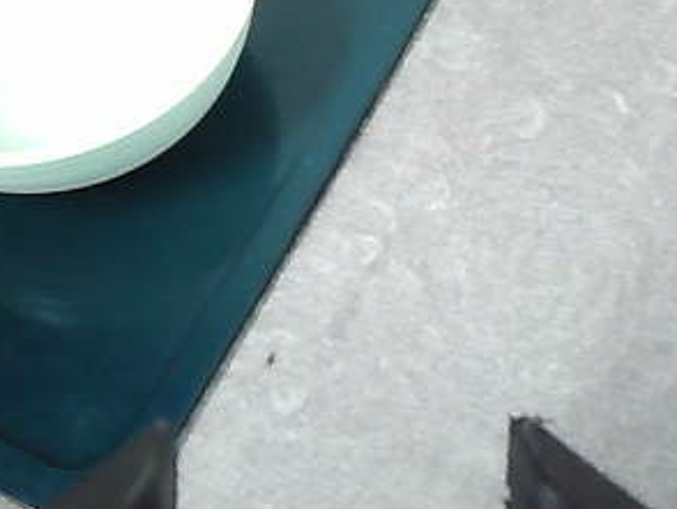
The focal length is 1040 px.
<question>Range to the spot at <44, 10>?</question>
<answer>I'd say 34.3 centimetres.</answer>
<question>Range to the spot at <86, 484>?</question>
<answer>I'd say 10.8 centimetres.</answer>
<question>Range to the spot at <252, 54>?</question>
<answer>I'd say 35.4 centimetres.</answer>
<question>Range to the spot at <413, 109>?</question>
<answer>I'd say 34.8 centimetres.</answer>
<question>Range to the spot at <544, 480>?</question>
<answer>I'd say 10.9 centimetres.</answer>
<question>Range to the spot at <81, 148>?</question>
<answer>I'd say 26.7 centimetres.</answer>
